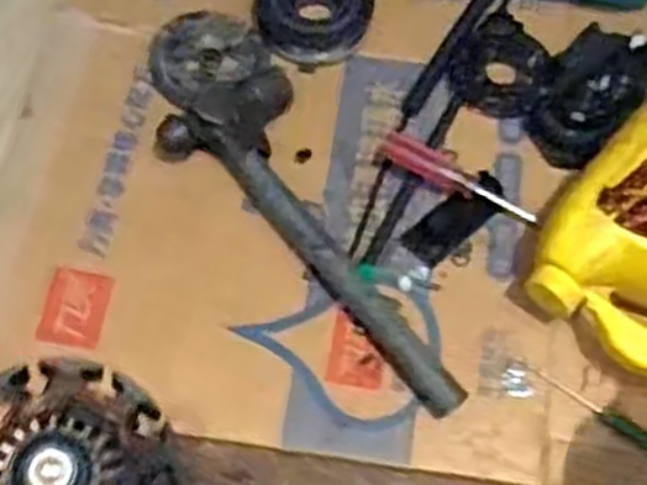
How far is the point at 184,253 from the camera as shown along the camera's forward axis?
808 millimetres

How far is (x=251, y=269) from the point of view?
2.693ft

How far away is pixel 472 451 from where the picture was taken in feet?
2.381

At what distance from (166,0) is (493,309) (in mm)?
429

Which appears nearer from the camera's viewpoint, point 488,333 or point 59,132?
point 488,333

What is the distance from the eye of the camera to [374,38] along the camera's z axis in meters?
0.930

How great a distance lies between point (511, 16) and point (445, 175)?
18.2cm

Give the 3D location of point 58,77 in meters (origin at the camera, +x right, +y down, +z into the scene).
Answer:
(-0.229, -0.143, 0.861)

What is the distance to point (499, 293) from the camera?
30.57 inches

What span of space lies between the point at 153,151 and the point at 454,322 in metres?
0.287

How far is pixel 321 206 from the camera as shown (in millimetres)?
825

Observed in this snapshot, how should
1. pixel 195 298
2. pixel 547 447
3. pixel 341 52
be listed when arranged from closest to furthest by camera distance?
pixel 547 447
pixel 195 298
pixel 341 52

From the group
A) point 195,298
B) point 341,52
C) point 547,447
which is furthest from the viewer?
point 341,52

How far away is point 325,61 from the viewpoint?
0.892 metres

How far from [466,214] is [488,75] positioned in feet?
0.469

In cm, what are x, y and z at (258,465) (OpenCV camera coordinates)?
(-4.8, 16.5, 73.0)

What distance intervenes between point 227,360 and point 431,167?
0.234 metres

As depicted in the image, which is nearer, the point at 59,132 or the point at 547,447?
the point at 547,447

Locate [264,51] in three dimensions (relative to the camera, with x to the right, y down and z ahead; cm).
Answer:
(-5.2, -17.0, 88.1)

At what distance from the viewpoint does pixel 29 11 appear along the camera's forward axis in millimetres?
971

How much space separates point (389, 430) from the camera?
738 millimetres

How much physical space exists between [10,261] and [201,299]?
151 millimetres
